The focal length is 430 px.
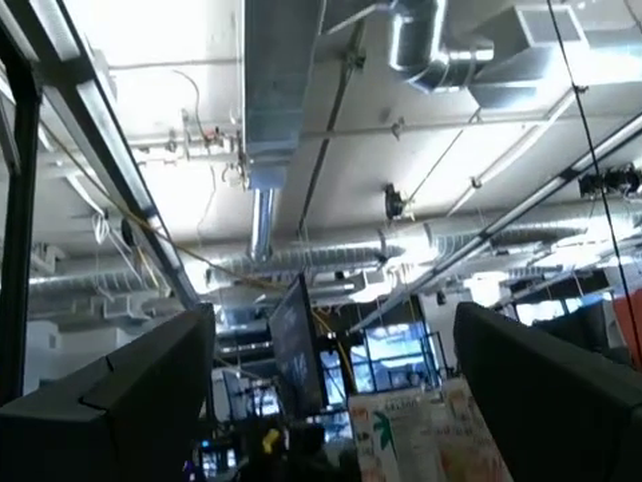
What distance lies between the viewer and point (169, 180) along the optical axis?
3072 millimetres

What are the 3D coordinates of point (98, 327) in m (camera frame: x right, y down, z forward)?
(-2.460, 0.953, 4.623)

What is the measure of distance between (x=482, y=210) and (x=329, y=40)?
2.836 metres

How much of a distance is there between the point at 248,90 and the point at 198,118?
67.2cm

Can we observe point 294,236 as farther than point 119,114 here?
Yes

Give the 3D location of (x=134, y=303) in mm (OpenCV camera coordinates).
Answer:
(-1949, 649, 4401)

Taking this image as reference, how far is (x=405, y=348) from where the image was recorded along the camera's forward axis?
500.4 cm

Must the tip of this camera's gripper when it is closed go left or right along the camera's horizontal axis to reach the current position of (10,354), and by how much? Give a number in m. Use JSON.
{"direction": "left", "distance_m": 0.497}

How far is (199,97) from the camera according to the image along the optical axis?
2447mm

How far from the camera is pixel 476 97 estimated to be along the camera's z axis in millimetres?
2356

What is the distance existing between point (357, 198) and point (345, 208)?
0.175 meters

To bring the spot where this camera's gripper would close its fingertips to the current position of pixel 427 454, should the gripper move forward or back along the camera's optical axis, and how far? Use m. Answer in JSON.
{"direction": "forward", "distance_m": 0.263}

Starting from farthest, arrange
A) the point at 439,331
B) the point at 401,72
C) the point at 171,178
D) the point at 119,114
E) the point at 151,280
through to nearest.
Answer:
the point at 439,331 → the point at 151,280 → the point at 171,178 → the point at 119,114 → the point at 401,72

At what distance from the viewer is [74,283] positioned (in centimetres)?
383.3

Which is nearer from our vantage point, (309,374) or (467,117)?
(309,374)

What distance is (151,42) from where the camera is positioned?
205.7 cm

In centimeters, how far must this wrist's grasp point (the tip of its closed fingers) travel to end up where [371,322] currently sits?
516.4

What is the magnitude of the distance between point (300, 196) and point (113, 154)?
2.075m

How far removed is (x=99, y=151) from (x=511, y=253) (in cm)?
454.7

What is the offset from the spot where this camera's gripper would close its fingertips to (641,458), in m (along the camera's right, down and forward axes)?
(0.037, 0.009, -0.052)

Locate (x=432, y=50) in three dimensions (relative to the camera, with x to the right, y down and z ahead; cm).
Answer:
(51.5, -88.3, 203.0)

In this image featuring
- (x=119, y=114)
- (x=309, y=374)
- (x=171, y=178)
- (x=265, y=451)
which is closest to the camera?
(x=265, y=451)

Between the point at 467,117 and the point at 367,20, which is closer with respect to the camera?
the point at 367,20

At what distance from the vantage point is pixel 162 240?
111.39 inches

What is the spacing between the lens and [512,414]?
8.5 cm

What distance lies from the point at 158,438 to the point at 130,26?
231.3cm

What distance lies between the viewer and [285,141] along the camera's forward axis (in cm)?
247.4
